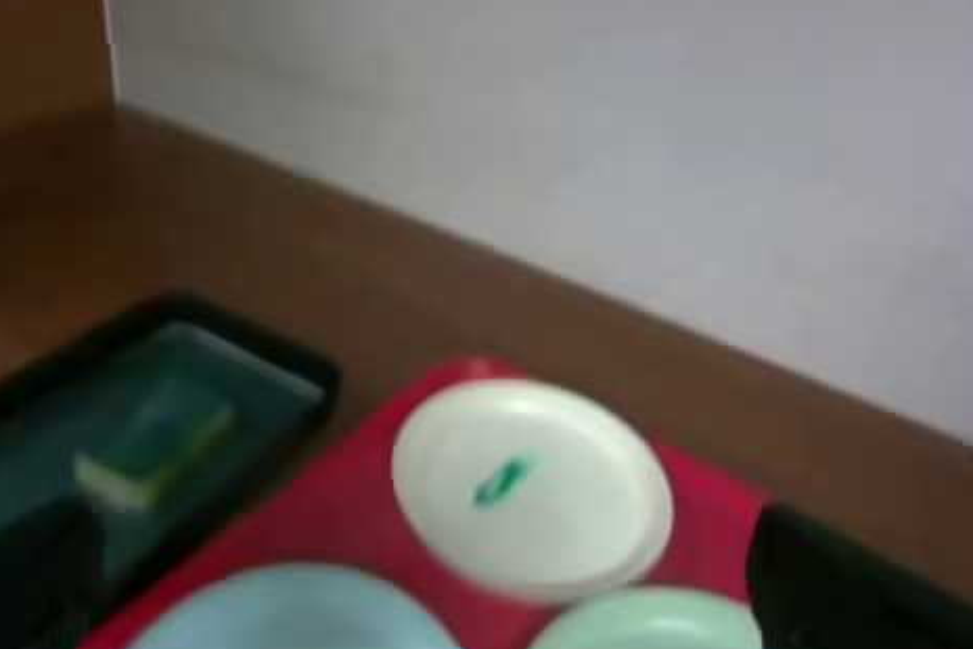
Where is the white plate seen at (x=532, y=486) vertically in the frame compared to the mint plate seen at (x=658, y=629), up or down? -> up
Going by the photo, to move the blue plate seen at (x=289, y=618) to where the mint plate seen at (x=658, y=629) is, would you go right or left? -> right
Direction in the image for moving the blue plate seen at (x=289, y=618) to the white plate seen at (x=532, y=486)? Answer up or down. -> up
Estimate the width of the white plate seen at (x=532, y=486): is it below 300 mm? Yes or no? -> yes
